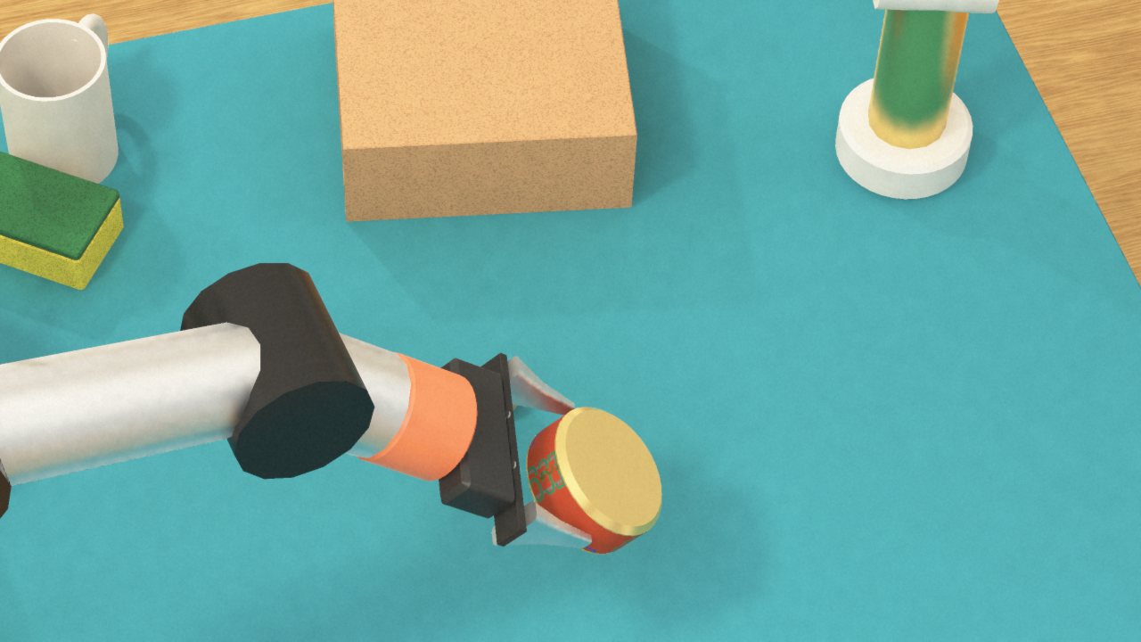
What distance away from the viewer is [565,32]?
2071 mm

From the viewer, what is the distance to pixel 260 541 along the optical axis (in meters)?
1.896

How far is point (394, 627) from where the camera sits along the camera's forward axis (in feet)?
6.102

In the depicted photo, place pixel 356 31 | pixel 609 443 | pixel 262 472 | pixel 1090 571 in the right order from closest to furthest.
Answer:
pixel 262 472, pixel 609 443, pixel 1090 571, pixel 356 31

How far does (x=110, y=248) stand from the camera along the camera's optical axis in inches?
80.15

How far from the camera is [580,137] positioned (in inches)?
79.23

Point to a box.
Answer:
[482, 107]

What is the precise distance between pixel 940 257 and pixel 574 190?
0.850 feet

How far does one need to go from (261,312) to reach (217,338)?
0.111 ft

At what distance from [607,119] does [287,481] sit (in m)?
0.335

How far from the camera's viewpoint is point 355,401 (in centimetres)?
160.6

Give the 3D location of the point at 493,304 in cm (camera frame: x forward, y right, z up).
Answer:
(202.0, -5.3, 1.1)

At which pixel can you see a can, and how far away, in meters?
(595,478), 1.747 meters

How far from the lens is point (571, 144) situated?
79.40 inches

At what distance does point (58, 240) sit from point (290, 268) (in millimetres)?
406

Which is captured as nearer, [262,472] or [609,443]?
[262,472]

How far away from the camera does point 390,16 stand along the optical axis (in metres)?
2.075

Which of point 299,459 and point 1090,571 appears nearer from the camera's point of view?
point 299,459

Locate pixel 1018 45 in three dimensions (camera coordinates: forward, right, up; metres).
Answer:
(3.150, 0.477, 0.293)
